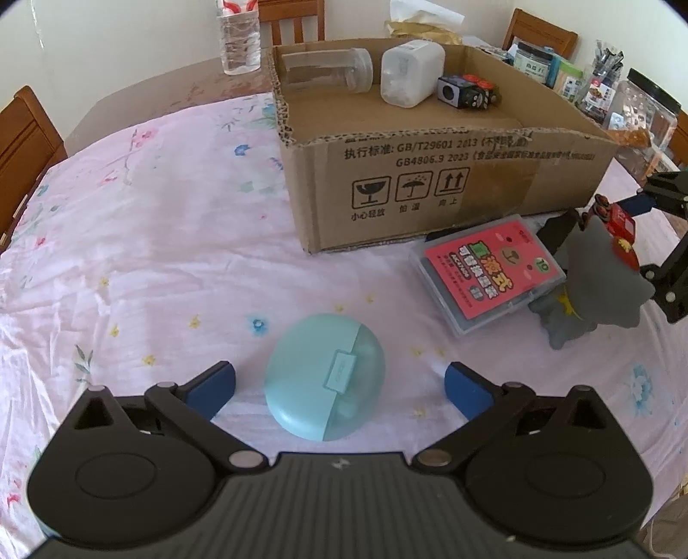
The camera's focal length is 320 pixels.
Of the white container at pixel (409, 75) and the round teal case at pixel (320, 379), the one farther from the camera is the white container.
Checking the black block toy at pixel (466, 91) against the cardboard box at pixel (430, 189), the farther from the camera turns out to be the black block toy.
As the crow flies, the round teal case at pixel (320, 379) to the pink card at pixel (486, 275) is 9.9 cm.
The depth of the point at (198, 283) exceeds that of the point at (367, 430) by 4.2 cm.
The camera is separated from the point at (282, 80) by 26.6 cm.
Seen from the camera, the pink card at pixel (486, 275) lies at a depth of 15.6 cm.
